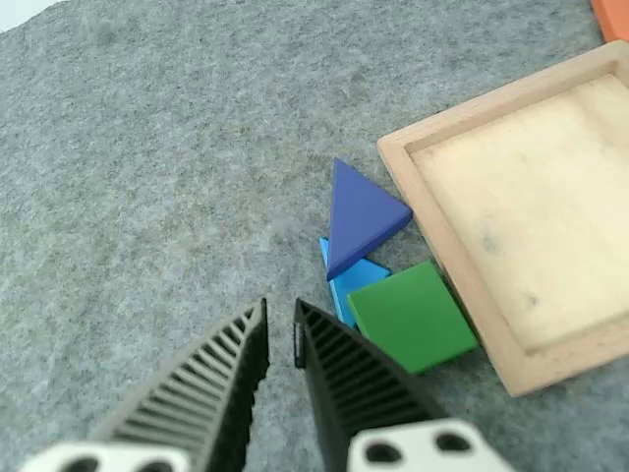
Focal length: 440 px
### How far from point (269, 187) is point (336, 52) in centimetres? Number only.
9.7

### Depth check: which is nearer the camera, point (258, 198) or point (426, 308)?
point (426, 308)

### dist point (525, 85) to point (214, 295) in centimetres? Number only.
17.4

### Point (525, 85) is how far from the camera in centimetres? Number only.
20.9

### Depth of point (214, 295) from the viewer in centimetres? Number only.
19.9

### Identify the one closer to the camera: point (336, 52) or point (615, 358).
point (615, 358)

